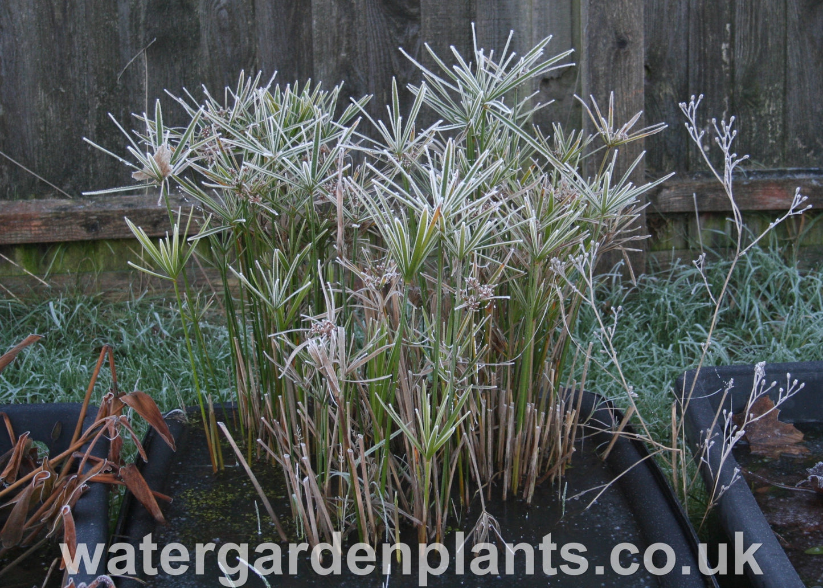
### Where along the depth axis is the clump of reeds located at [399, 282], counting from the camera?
The distance between the lens and the clump of reeds located at [399, 282] is 1.39m.

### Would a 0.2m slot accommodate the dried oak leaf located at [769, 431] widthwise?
Yes

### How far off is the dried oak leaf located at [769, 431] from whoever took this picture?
The camera sees the dried oak leaf located at [769, 431] at a depth of 1.70m.

